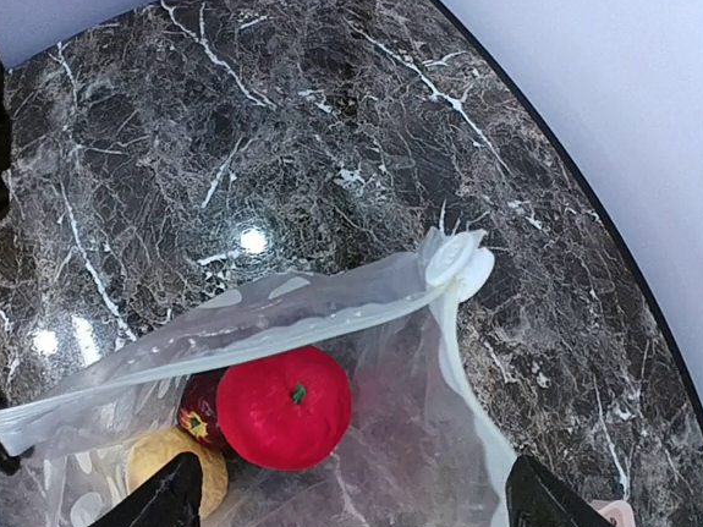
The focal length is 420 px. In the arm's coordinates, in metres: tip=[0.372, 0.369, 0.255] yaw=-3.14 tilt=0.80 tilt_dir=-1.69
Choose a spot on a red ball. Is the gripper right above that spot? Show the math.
Red ball: pixel (283, 405)
Spot straight below the gripper: (329, 447)
Gap right in the picture ≈ -0.024 m
Gap up in the picture ≈ 0.022 m
Picture right, in the arm's axes = (cos(yaw), sin(yaw)) = (cos(-3.14), sin(-3.14)) = (-1.000, -0.002)
Picture up, in the arm's axes = (-sin(yaw), cos(yaw)) = (0.002, -1.000)
Move = gap right · picture right + gap up · picture up = -0.024 · (-1.000, -0.002) + 0.022 · (0.002, -1.000) = (0.024, -0.022) m
Goal = tip + move = (0.372, 0.369) + (0.024, -0.022) = (0.396, 0.347) m
Length of the move = √(0.024² + (-0.022)²) = 0.033 m
Lined up (within 0.02 m)? 0.033 ≥ 0.02, so no
